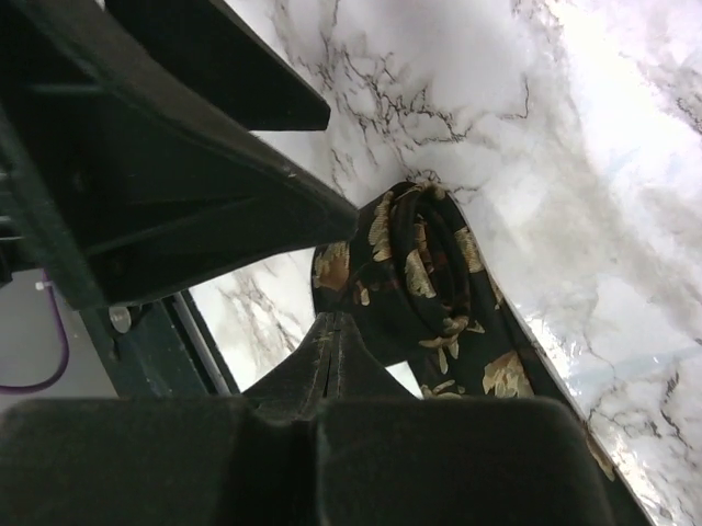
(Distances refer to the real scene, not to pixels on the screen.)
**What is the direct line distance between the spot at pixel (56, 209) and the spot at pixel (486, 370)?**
Estimated: 169 mm.

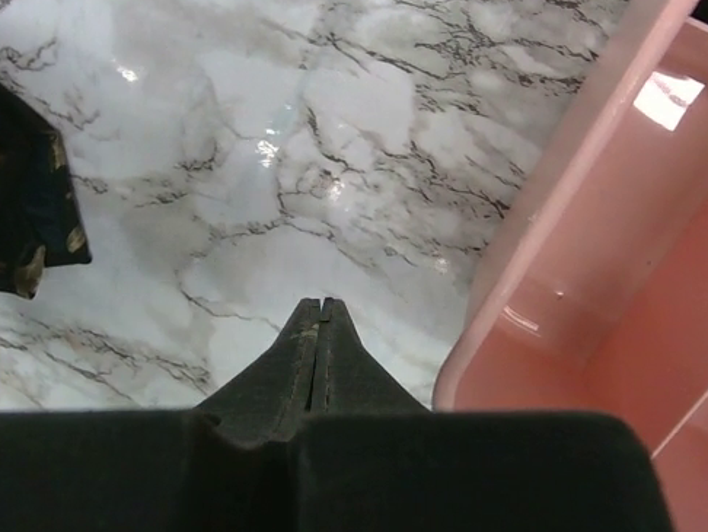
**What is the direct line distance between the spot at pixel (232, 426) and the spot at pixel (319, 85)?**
Estimated: 159 mm.

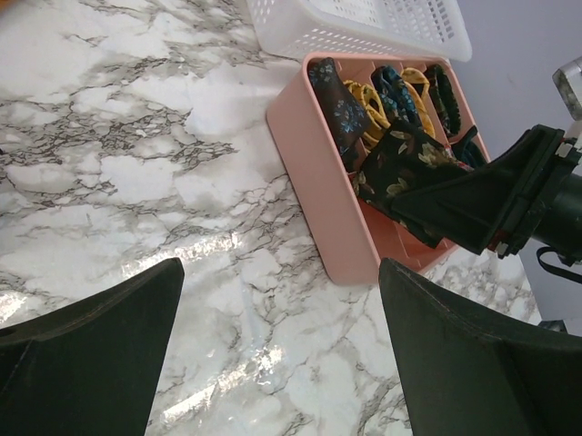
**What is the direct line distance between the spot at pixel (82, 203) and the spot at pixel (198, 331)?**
Estimated: 135 mm.

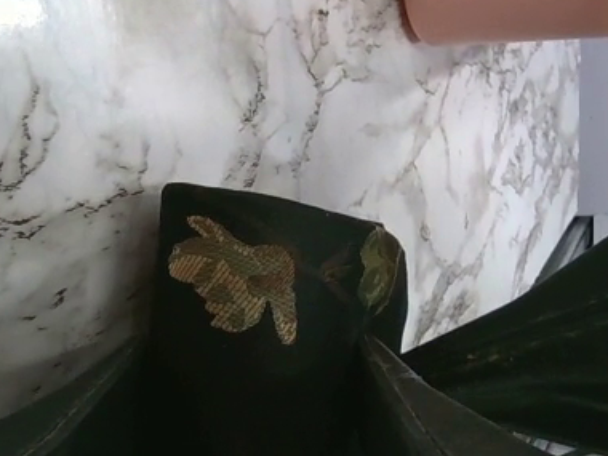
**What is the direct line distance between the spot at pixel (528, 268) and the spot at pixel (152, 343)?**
Estimated: 463 mm.

